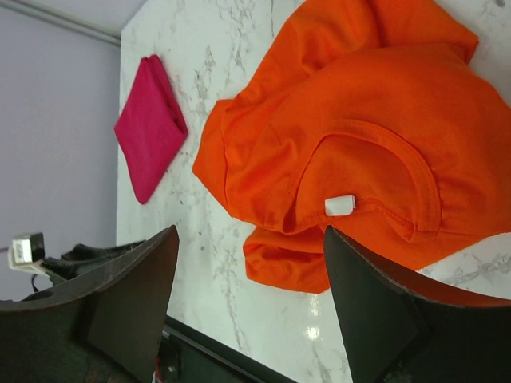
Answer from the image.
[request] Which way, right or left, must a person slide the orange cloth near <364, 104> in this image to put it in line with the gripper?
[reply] left
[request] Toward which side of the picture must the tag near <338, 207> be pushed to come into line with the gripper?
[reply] left
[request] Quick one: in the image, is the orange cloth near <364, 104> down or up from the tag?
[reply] up
